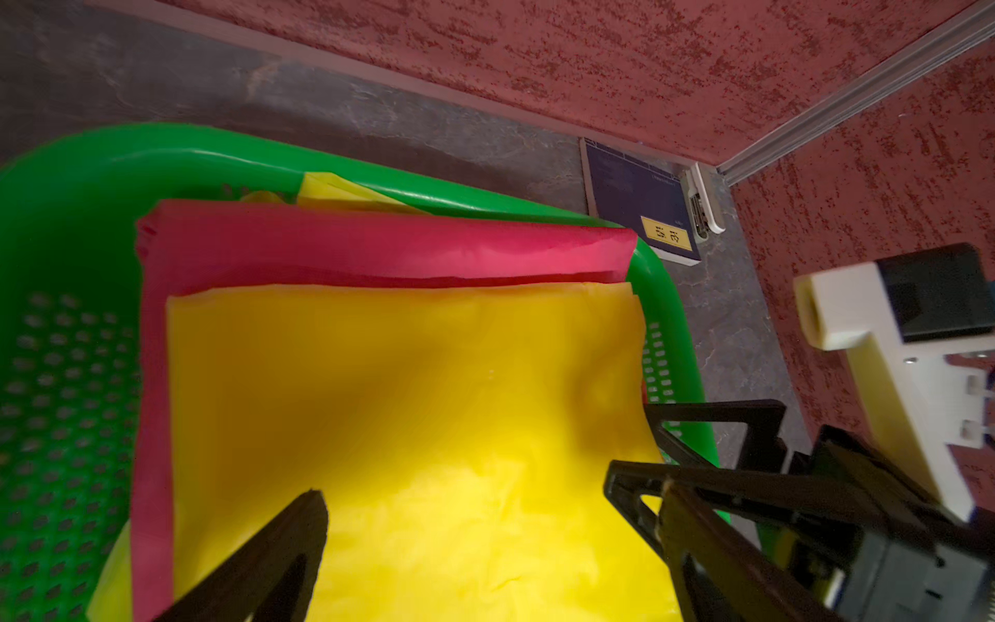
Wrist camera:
Compared with the fingertips, the yellow label at (661, 231) sits off to the side by 0.217 m to the right.
Compared with the fingertips, the dark blue book at (634, 193) sits off to the side by 0.180 m to the right.
Compared with the fingertips, the red sheet at (205, 244) sits off to the side by 0.109 m to the left.
